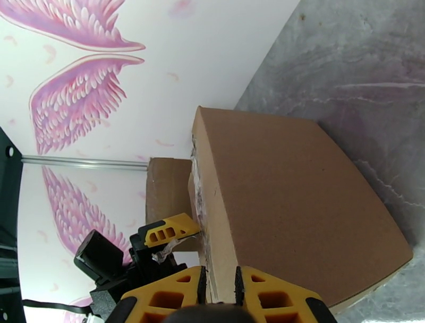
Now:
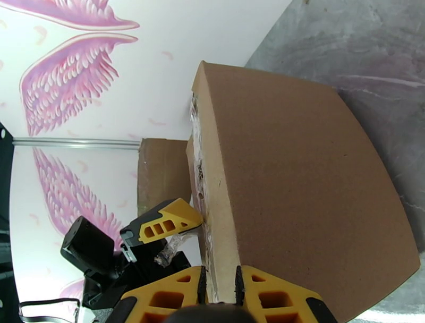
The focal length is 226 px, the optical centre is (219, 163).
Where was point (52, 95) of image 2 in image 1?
[62, 115]
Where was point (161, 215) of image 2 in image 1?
[164, 223]
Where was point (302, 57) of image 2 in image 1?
[300, 72]
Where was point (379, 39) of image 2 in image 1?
[370, 46]
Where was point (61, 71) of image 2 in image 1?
[70, 91]
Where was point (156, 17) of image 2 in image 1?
[161, 39]
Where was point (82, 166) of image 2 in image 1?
[91, 186]
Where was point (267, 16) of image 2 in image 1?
[266, 35]
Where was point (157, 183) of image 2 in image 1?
[165, 201]
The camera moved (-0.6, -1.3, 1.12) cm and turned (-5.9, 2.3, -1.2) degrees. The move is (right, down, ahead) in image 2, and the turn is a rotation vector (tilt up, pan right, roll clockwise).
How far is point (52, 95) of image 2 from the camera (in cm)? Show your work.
In image 1: (62, 115)
Lens distortion: too large to triangulate
Depth by eye ≈ 53.4 cm
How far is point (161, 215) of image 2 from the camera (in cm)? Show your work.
In image 1: (164, 223)
Lens distortion: small
With the camera's turn undone = (164, 223) rotated by (5.9, -2.3, 1.2) degrees = (155, 198)
Disparity in y = 198 - 215 = -17 px
Pixels from centre = 198 - 163 = 35 px
Depth = (focal length · move down - pixels from centre · move ahead) / disparity = (226 · (-1.3) - 35 · 1.12) / (-17) = (-293.8 - 39.2) / (-17) = -333 / (-17) = 19.6 cm
